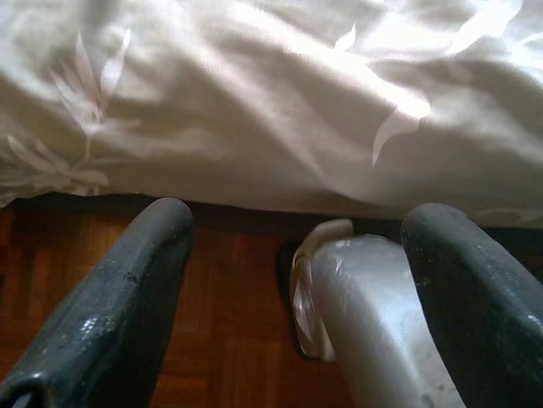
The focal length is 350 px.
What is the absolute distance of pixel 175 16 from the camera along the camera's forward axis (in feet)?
0.575

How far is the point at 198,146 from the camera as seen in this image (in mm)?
196

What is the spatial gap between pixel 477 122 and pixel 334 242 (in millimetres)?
110

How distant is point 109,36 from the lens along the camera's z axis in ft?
0.579

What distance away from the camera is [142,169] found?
21.2cm

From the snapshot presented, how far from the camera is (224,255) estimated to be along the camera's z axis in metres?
0.640

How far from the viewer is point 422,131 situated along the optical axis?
7.27 inches

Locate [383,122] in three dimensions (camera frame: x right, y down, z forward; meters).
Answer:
(0.060, -0.043, 0.184)

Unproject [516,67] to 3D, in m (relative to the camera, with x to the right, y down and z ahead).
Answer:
(0.124, -0.069, 0.173)

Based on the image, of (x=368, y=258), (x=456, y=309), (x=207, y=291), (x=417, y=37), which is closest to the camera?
(x=456, y=309)

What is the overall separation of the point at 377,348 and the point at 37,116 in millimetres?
208

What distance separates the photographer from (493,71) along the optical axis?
0.174 metres

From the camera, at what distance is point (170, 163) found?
0.671 ft

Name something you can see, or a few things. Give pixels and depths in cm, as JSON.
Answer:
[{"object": "hanging sheet", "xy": [271, 101], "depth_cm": 18.1}, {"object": "brown wooden floor", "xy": [229, 323], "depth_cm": 63.9}]

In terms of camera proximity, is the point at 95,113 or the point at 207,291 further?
the point at 207,291

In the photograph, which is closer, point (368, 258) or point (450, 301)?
point (450, 301)

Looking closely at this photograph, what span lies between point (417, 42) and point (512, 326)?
6.28 inches

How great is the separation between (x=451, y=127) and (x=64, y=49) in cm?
20.8
